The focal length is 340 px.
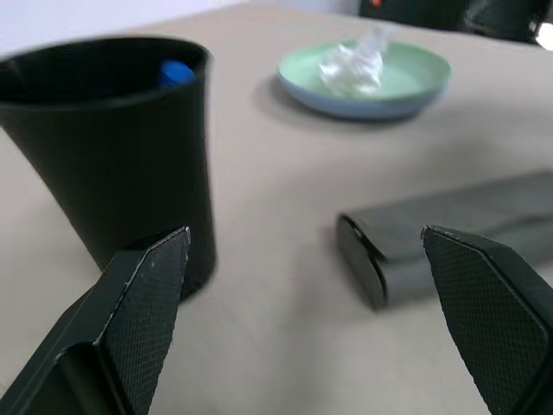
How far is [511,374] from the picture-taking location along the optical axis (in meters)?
0.07

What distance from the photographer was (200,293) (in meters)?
0.17

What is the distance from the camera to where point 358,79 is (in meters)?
0.32

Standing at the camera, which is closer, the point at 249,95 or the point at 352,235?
the point at 352,235

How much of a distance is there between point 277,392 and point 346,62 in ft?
0.96

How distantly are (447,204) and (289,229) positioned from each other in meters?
0.09

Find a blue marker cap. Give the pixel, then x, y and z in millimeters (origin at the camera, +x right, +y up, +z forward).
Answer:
(175,71), at (-40, 56, 137)

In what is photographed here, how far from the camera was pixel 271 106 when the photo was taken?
0.35 metres

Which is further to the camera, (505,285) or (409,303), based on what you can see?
(409,303)

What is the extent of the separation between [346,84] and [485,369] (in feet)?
0.97

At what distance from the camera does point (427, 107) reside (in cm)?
34.5

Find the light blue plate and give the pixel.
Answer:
(364, 105)

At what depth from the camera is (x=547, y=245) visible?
165 mm

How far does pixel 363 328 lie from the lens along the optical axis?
0.498ft

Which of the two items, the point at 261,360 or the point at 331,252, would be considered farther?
the point at 331,252

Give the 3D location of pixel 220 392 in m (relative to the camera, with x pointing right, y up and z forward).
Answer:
(-0.021, -0.070, 0.128)

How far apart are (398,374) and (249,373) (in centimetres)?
5.9

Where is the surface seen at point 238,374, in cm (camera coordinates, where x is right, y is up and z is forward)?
(-1.5, -6.6, 13.5)

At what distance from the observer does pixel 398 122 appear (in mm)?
323
